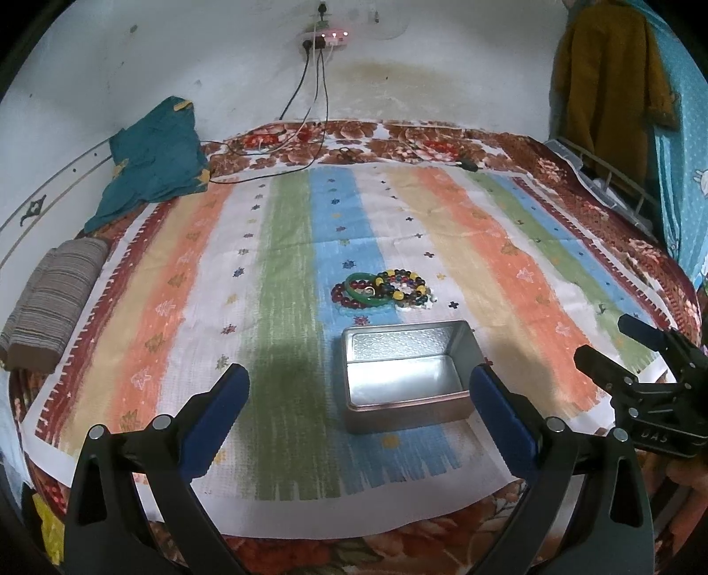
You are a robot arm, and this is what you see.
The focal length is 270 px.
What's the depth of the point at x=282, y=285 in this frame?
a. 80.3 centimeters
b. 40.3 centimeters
b. 40.3 centimeters
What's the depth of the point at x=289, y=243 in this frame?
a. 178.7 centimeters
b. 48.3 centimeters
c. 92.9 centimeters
b. 48.3 centimeters
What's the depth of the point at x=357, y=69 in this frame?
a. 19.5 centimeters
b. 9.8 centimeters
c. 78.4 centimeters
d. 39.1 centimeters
c. 78.4 centimeters
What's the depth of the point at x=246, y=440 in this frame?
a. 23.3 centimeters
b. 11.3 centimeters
a. 23.3 centimeters
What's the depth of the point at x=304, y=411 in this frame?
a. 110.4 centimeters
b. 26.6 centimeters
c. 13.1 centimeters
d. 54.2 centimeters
b. 26.6 centimeters
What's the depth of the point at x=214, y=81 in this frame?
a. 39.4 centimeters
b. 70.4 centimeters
b. 70.4 centimeters
